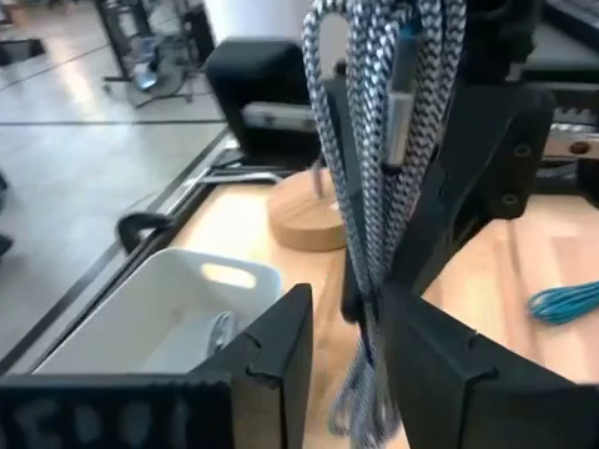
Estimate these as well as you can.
From the viewpoint of this photo, pixel (209,135) is 295.7 centimetres away.
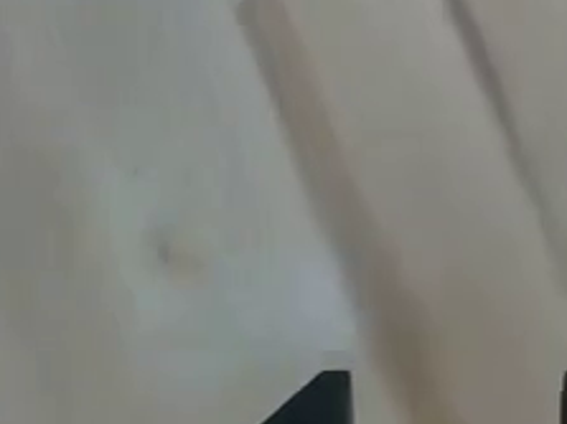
From the viewpoint of this photo, pixel (21,305) is 19.1 centimetres away.
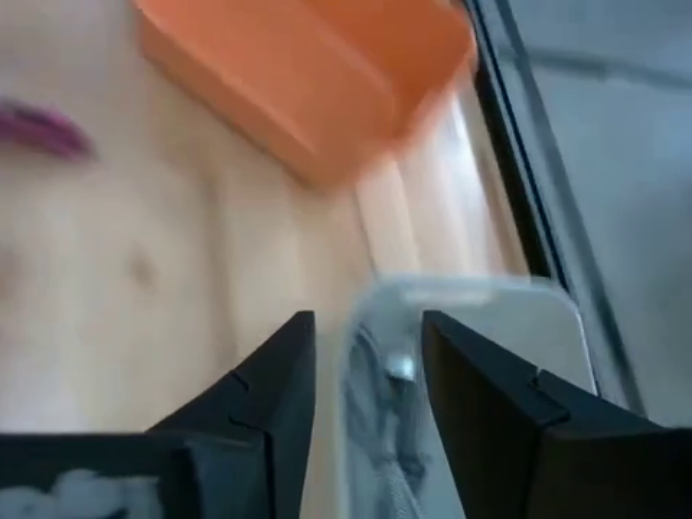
From the viewpoint of this photo, pixel (421,61) is 34.6 centimetres away.
